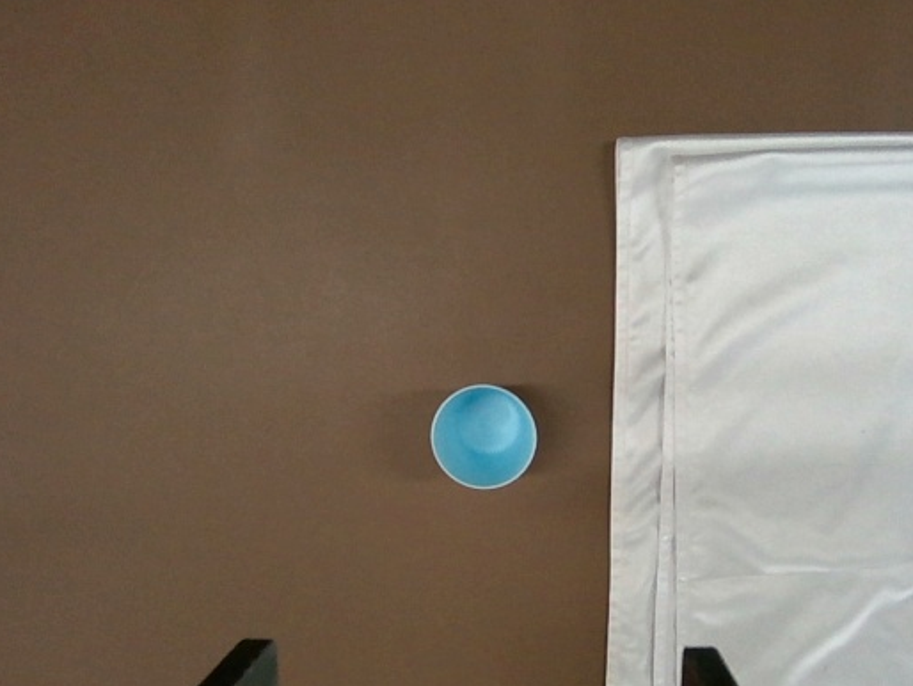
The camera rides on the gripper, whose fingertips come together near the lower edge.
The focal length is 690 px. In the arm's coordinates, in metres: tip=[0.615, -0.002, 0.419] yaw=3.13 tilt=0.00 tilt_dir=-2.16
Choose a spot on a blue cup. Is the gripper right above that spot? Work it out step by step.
Blue cup: at (485, 436)
Where the gripper would land: (511, 453)
Gap right in the picture ≈ -0.022 m
Gap up in the picture ≈ 0.012 m
Picture right, in the arm's axes = (cos(yaw), sin(yaw)) = (cos(3.13), sin(3.13)) = (-1.000, 0.012)
Picture up, in the arm's axes = (-sin(yaw), cos(yaw)) = (-0.012, -1.000)
Move = gap right × picture right + gap up × picture up = -0.022 × (-1.000, 0.012) + 0.012 × (-0.012, -1.000) = (0.022, -0.012) m
Target = tip + move = (0.615, -0.002) + (0.022, -0.012) = (0.637, -0.014) m
Length of the move = √(0.022² + (-0.012)²) = 0.025 m
Lined up (within 0.02 m)? 0.025 ≥ 0.02, so no
